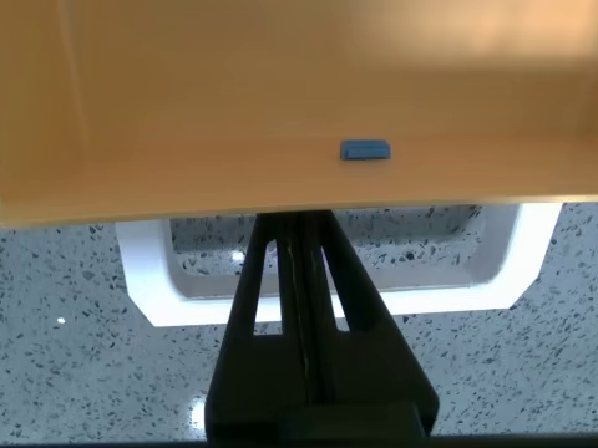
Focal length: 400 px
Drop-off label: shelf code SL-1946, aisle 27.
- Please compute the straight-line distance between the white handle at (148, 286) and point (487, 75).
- 5.5 inches.
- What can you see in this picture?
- An open orange container with a small blue block inside, a white loop-shaped piece at its edge, and a black gripper in front of a speckled grey surface.
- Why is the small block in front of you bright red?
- The small block isn't red; it's blue.
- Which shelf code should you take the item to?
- The shelf code is SL-1946.
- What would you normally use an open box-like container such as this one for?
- It's normally used for holding or storing things.
